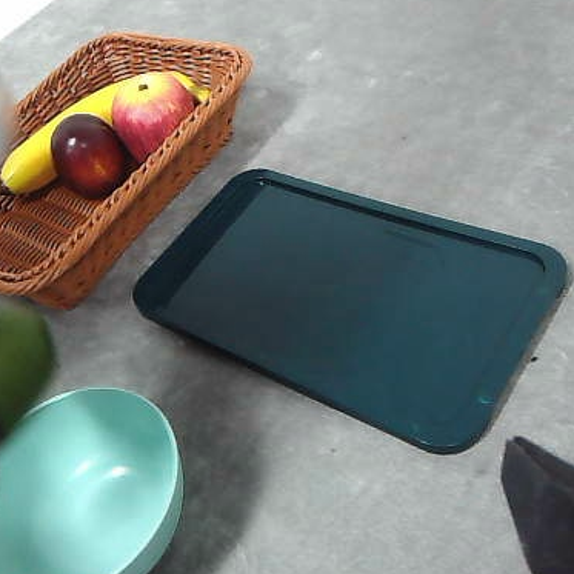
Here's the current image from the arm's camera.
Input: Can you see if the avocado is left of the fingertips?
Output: Yes.
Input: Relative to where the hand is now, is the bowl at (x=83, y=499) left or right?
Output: Left.
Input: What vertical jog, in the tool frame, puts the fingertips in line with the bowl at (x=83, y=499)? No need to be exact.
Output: 189 mm down.
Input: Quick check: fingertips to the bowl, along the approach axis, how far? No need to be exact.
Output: 235 mm.
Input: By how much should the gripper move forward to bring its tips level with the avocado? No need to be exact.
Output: 159 mm.
